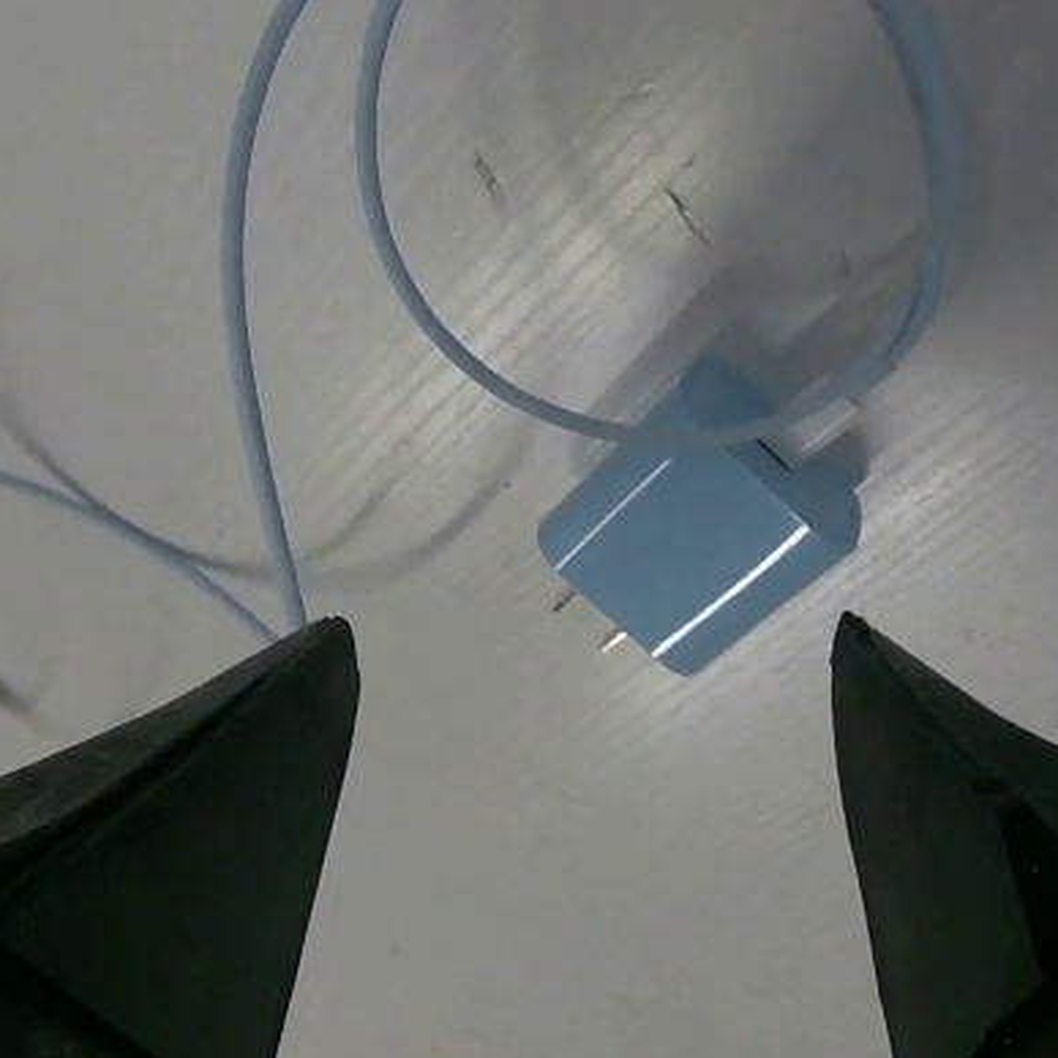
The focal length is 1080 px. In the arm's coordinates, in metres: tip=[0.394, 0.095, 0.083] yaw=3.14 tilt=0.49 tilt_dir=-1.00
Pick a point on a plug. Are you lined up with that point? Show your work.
Plug: at (688, 543)
Going straight down, the gripper lands at: (667, 521)
Gap right in the picture ≈ 0.004 m
Gap up in the picture ≈ -0.004 m
Picture right, in the arm's axes = (cos(yaw), sin(yaw)) = (cos(3.14), sin(3.14)) = (-1.000, 0.002)
Picture up, in the arm's axes = (-sin(yaw), cos(yaw)) = (-0.002, -1.000)
Move = gap right * picture right + gap up * picture up = 0.004 * (-1.000, 0.002) + (-0.004) * (-0.002, -1.000) = (-0.004, 0.004) m
Target = tip + move = (0.394, 0.095) + (-0.004, 0.004) = (0.390, 0.099) m
Distance to move = sqrt((-0.004)^2 + 0.004^2) = 0.006 m
Lined up (within 0.02 m)? 0.006 < 0.02, so yes
